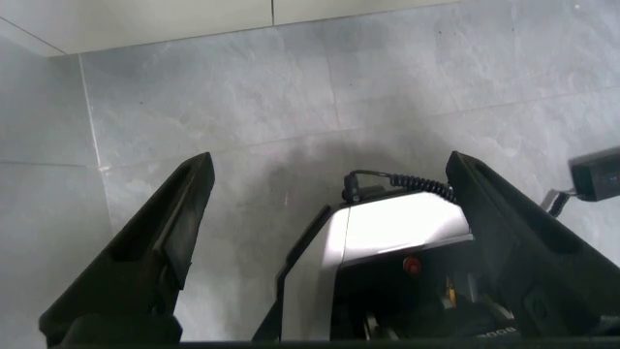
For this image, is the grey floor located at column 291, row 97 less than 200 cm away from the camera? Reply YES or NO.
YES
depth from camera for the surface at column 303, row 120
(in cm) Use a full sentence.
The depth of the surface at column 303, row 120 is 74.0 cm.
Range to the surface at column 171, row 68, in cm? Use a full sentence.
The distance from the camera to the surface at column 171, row 68 is 70.2 cm.
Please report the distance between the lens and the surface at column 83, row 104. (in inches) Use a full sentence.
From where the picture was taken, the surface at column 83, row 104 is about 26.5 in away.
